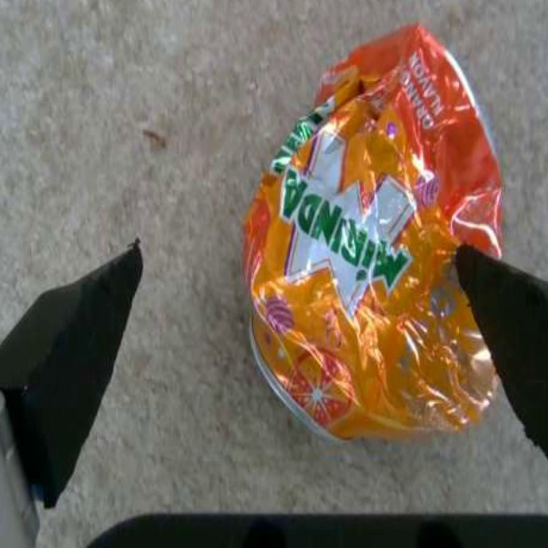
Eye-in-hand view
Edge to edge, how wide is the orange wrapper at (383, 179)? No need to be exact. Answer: approximately 8 centimetres
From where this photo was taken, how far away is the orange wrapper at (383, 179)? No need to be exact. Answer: approximately 12 centimetres
